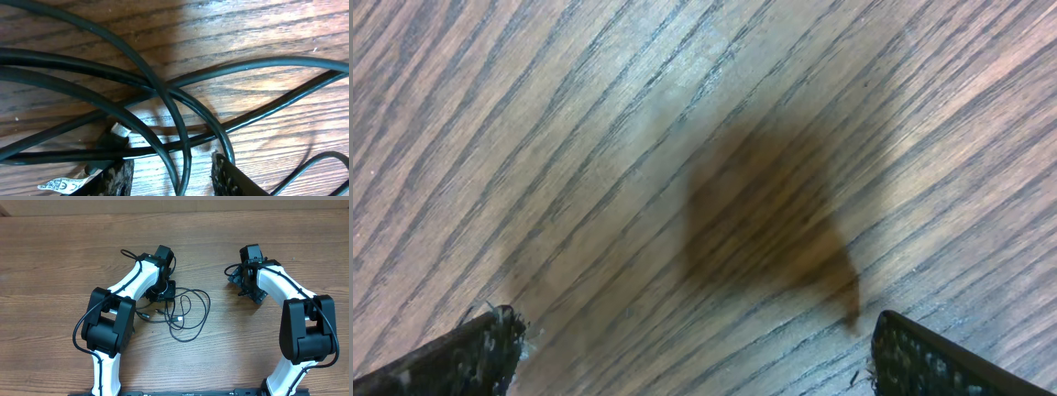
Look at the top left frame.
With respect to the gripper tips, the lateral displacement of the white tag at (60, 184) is 6 cm left.
